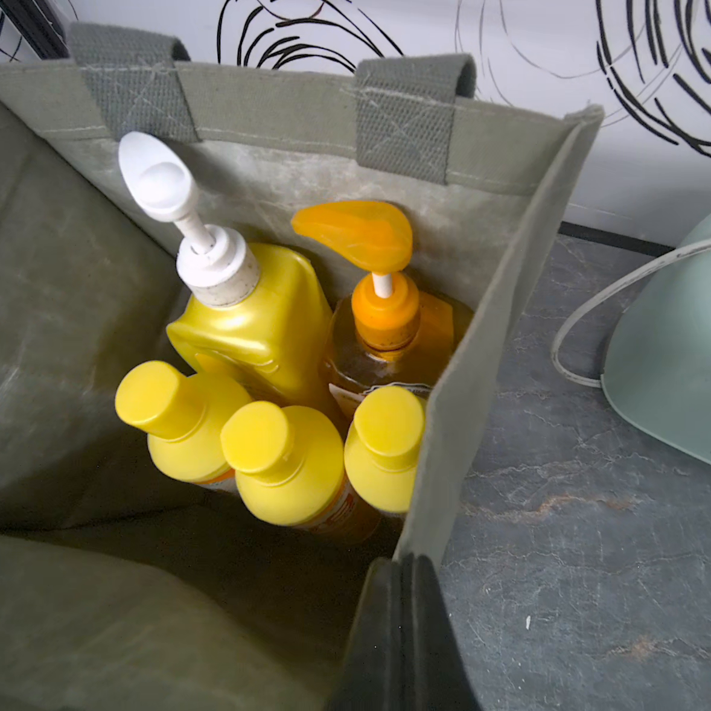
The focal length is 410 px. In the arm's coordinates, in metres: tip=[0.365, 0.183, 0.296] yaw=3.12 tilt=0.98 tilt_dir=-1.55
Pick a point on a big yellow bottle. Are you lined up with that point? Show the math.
Big yellow bottle: at (279, 443)
Going straight down, the gripper lands at: (423, 587)
Error right in the image ≈ -0.052 m
Error up in the image ≈ 0.045 m
Image right, in the arm's axes = (cos(yaw), sin(yaw)) = (cos(3.12), sin(3.12)) = (-1.000, 0.022)
Image up, in the arm's axes = (-sin(yaw), cos(yaw)) = (-0.022, -1.000)
Move = error right × image right + error up × image up = -0.052 × (-1.000, 0.022) + 0.045 × (-0.022, -1.000) = (0.051, -0.046) m
Target = tip + move = (0.365, 0.183) + (0.051, -0.046) = (0.416, 0.137) m
Length of the move = √(0.051² + (-0.046)²) = 0.069 m
Lined up (within 0.02 m)? 0.069 ≥ 0.02, so no
